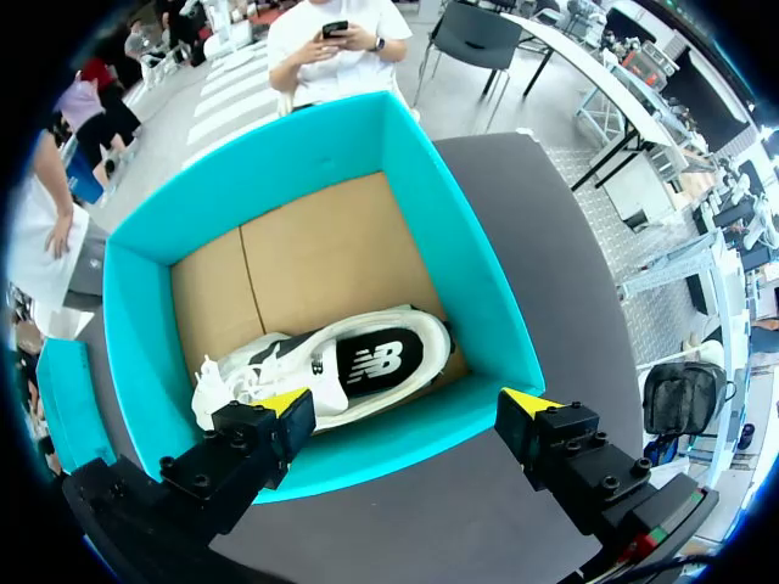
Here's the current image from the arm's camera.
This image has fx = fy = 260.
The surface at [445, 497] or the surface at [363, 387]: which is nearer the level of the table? The surface at [445, 497]
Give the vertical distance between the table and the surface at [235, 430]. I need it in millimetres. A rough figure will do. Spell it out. Two hundred seventeen millimetres
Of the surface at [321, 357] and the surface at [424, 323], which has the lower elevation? The surface at [321, 357]
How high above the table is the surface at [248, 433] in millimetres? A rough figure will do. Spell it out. Two hundred seventeen millimetres
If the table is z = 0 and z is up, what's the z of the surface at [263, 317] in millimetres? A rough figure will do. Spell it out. Zero millimetres
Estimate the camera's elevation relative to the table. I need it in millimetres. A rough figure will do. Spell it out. Two hundred eighty-nine millimetres
